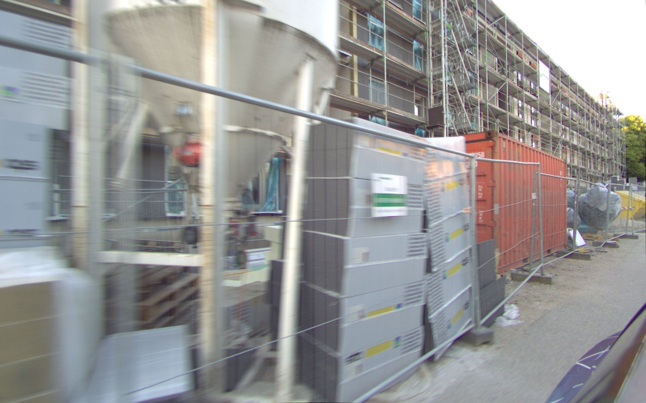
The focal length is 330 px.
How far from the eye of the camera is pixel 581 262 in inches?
300

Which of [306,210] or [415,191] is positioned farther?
[415,191]

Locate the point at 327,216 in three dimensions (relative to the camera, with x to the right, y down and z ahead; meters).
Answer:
(0.06, 0.13, 2.51)

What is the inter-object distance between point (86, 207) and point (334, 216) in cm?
224

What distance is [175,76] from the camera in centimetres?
138

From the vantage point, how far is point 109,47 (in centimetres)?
119

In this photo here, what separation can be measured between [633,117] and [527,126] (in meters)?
61.3

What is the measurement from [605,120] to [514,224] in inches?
1876

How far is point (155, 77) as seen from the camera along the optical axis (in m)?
1.23

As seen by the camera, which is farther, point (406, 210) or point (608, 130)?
point (608, 130)

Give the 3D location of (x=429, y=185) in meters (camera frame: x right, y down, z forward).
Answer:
(1.02, -0.11, 3.09)

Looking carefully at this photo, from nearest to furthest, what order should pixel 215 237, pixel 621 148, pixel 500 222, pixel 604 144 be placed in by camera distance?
pixel 215 237 → pixel 500 222 → pixel 604 144 → pixel 621 148

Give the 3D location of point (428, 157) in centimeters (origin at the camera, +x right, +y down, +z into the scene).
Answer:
(101, -36, 307)

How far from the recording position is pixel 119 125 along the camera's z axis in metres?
1.22

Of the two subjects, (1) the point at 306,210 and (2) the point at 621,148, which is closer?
(1) the point at 306,210

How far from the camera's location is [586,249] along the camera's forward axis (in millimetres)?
9391

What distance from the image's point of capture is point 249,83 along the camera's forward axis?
1.34m

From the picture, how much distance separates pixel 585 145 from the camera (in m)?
34.3

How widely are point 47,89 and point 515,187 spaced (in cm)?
729

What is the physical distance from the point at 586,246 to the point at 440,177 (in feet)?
29.9

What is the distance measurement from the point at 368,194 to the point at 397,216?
1.28ft

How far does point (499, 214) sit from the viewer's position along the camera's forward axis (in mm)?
5944

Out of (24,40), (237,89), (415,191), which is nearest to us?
(24,40)
